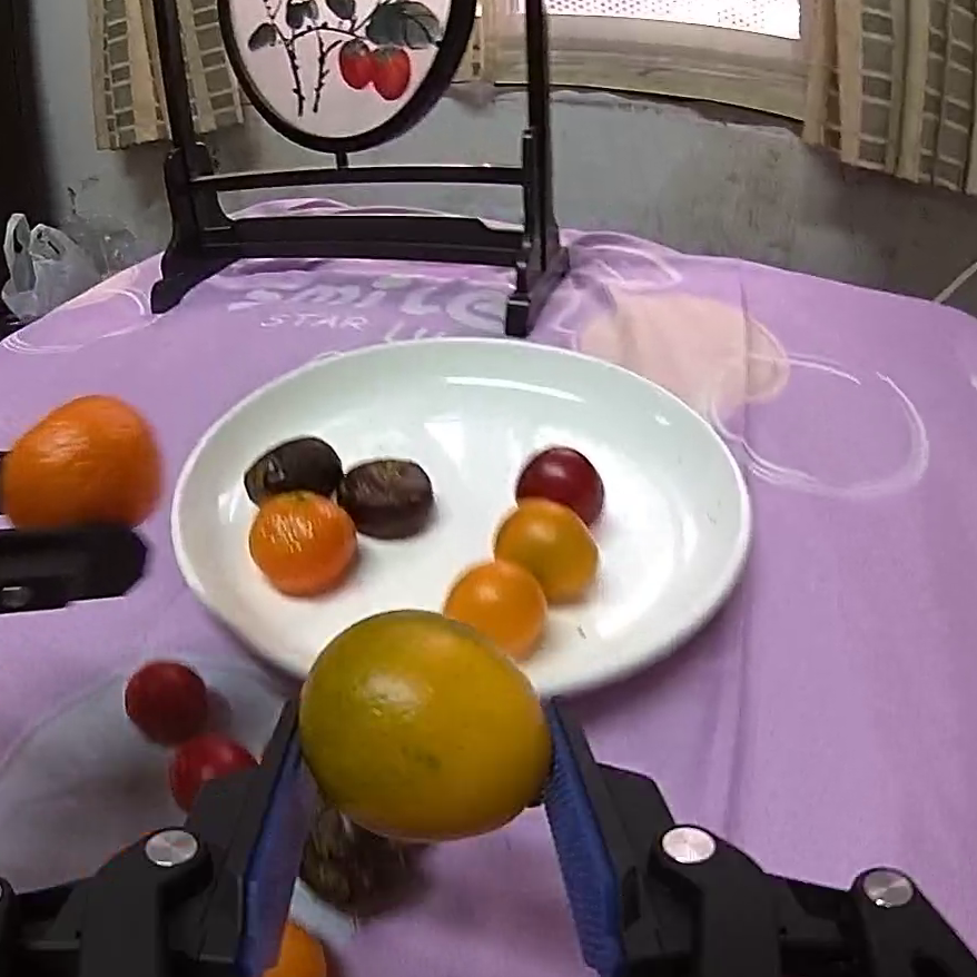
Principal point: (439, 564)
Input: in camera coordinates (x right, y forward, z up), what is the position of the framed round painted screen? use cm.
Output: (-6.6, 41.2, 40.7)
